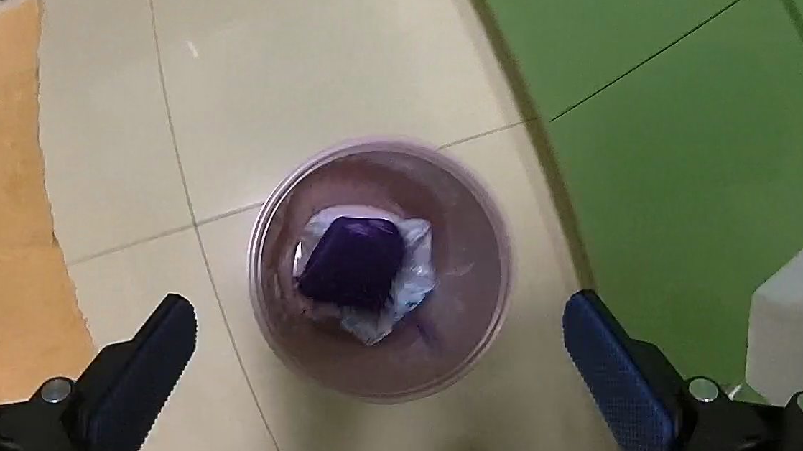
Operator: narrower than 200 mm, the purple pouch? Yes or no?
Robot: yes
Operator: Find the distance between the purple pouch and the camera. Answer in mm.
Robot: 439 mm
